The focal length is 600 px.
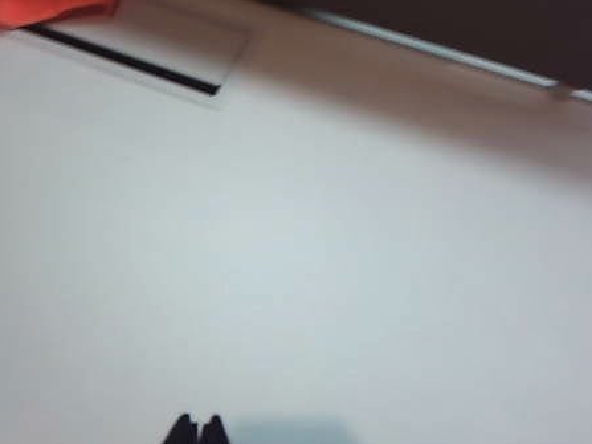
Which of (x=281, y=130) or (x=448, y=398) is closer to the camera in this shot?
(x=448, y=398)

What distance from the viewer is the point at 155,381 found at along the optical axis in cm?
45.1

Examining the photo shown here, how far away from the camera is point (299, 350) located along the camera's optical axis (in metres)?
0.472

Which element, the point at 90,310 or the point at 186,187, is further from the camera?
the point at 186,187

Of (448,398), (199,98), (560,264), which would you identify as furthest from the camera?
(199,98)

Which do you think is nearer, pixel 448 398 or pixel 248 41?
pixel 448 398

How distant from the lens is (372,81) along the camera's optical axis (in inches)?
24.29

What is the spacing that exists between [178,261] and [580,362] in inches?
12.95

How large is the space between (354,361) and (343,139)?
21.4cm

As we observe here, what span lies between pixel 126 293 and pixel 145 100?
0.204 metres

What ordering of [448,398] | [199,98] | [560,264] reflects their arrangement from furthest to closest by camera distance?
1. [199,98]
2. [560,264]
3. [448,398]

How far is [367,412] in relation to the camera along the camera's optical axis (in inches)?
17.89

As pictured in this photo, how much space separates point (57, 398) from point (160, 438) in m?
0.083

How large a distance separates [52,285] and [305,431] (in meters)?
0.230

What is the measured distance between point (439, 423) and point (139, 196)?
0.305 metres

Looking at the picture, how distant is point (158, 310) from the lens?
477 mm

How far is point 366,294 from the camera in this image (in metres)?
0.501

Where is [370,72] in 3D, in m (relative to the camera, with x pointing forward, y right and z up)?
(0.623, 0.076, 0.154)

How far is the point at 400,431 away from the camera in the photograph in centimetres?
45.0

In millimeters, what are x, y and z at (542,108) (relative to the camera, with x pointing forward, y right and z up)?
(616, 245, 114)

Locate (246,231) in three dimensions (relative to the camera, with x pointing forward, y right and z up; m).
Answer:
(0.520, -0.042, -0.008)

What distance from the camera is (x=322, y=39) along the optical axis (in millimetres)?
640

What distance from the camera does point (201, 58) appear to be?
61.2cm
